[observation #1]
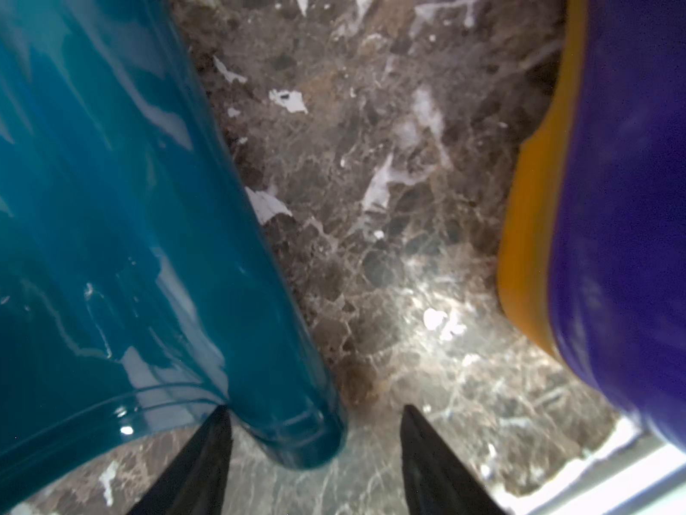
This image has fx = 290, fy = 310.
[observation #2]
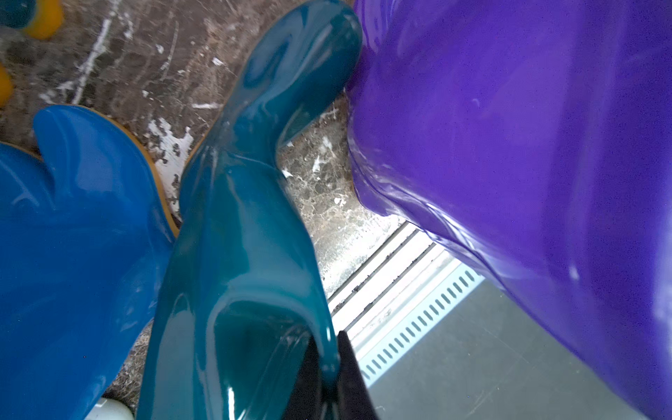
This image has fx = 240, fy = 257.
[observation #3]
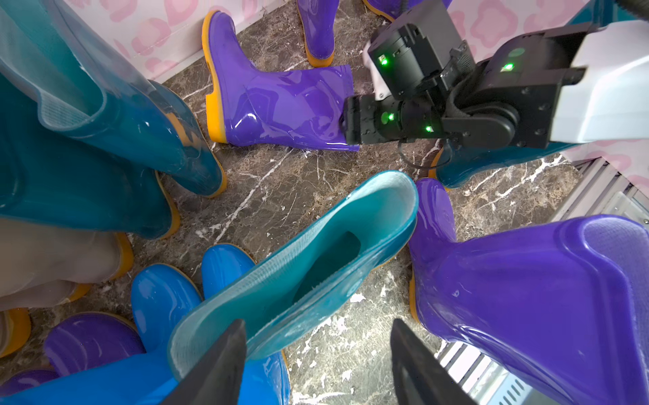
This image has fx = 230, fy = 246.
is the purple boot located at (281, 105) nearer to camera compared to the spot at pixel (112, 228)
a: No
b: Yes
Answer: a
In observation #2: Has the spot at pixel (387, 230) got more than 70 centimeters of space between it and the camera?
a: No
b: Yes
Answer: a
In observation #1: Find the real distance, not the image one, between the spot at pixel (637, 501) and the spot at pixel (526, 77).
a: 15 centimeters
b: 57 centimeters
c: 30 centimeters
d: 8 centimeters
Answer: a
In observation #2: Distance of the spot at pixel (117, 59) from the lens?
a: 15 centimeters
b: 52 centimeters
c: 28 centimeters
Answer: c
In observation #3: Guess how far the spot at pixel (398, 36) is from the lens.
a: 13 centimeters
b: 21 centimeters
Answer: b
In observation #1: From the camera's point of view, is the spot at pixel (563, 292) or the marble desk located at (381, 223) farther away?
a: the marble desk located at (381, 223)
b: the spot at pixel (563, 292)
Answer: a
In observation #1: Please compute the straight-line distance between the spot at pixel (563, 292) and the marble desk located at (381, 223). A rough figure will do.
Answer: 6 centimeters
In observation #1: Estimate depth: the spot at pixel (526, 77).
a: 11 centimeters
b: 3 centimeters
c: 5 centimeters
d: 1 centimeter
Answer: a
